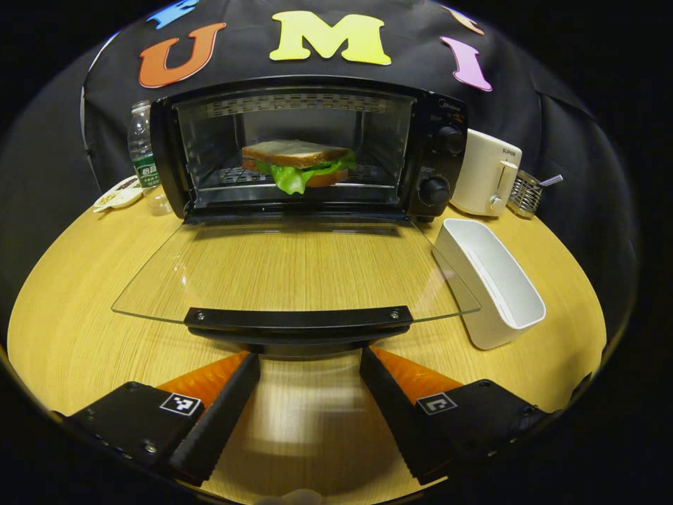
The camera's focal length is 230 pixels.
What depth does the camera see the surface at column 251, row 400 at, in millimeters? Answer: 112
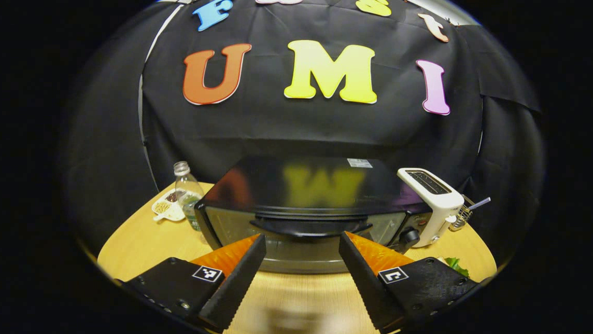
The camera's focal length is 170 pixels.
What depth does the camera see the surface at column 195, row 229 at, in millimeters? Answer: 277
